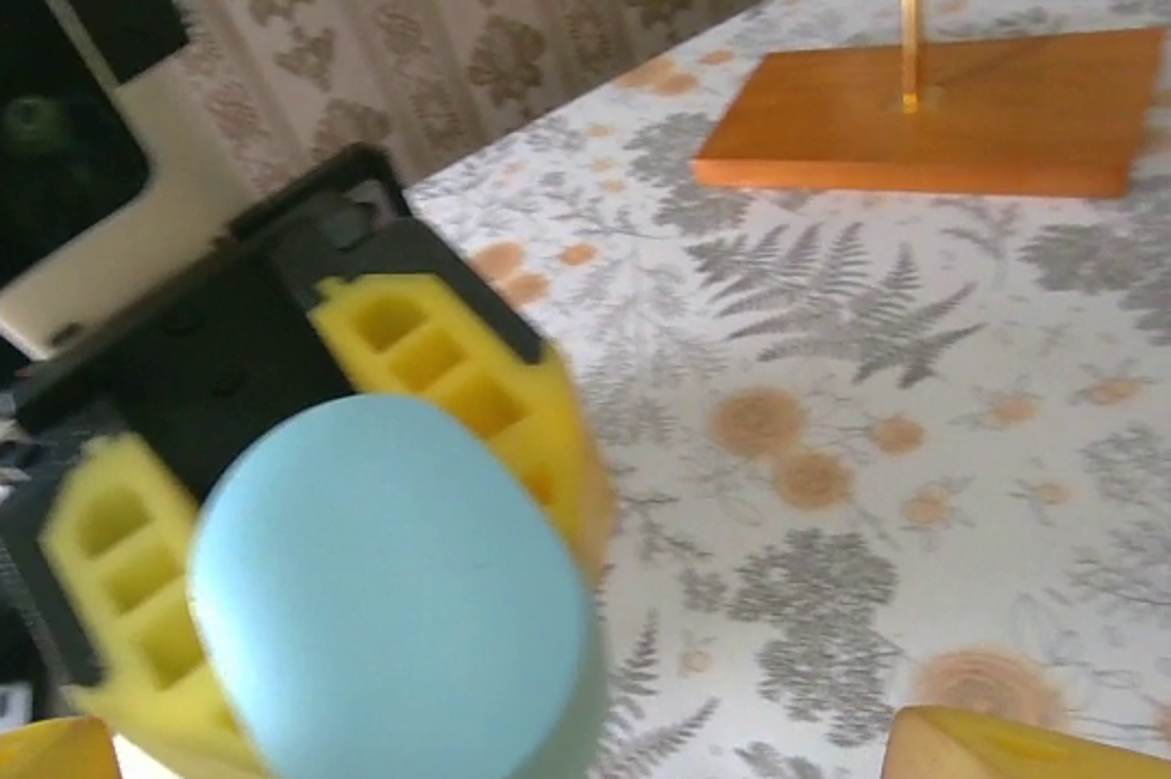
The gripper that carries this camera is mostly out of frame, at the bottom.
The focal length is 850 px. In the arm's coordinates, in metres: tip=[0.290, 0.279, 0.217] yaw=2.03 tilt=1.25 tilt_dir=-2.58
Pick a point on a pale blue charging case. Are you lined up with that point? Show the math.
Pale blue charging case: pixel (395, 612)
Going straight down, the gripper lands at: (502, 756)
Gap right in the picture ≈ -0.007 m
Gap up in the picture ≈ 0.010 m
Picture right, in the arm's axes = (cos(yaw), sin(yaw)) = (cos(2.03), sin(2.03)) = (-0.443, 0.896)
Picture up, in the arm's axes = (-sin(yaw), cos(yaw)) = (-0.896, -0.443)
Move = gap right * picture right + gap up * picture up = -0.007 * (-0.443, 0.896) + 0.010 * (-0.896, -0.443) = (-0.006, -0.011) m
New position = tip + move = (0.290, 0.279) + (-0.006, -0.011) = (0.284, 0.268) m
Length of the move = sqrt((-0.006)^2 + (-0.011)^2) = 0.013 m
Lined up (within 0.02 m)? 0.013 < 0.02, so yes
